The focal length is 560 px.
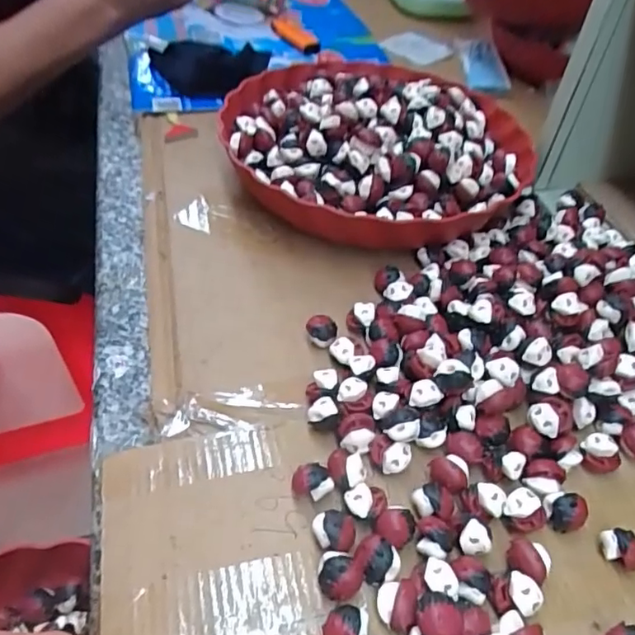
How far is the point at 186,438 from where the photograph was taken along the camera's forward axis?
0.956 feet

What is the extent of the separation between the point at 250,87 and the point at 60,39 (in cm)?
18.7

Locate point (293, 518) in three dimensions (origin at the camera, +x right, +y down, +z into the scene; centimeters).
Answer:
(-1.1, 9.6, 26.6)

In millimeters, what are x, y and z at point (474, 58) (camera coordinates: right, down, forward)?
(193, -318, 684)

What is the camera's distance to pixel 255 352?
1.105 ft

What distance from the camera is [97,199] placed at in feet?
1.424

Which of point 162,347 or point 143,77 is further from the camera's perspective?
point 143,77

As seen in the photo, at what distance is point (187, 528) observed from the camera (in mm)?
261

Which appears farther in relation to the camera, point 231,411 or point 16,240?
point 16,240

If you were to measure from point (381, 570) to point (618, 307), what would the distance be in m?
0.203

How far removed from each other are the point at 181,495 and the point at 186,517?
0.012 meters

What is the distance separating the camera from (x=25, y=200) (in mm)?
650

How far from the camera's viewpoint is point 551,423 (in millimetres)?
286

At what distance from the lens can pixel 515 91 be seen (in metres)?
0.625

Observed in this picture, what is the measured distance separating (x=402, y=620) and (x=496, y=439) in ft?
0.341

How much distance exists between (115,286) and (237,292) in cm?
8.2

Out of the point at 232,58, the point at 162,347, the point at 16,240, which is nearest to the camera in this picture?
the point at 162,347

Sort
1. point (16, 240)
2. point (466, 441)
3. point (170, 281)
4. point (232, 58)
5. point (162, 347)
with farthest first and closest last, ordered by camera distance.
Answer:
point (16, 240)
point (232, 58)
point (170, 281)
point (162, 347)
point (466, 441)

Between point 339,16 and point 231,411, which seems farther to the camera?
point 339,16

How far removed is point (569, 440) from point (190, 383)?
20.7cm

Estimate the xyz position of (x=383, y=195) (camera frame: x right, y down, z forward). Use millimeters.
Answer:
(47, -87, 395)

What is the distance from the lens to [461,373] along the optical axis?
29.3 centimetres

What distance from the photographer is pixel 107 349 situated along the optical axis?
33.6 cm
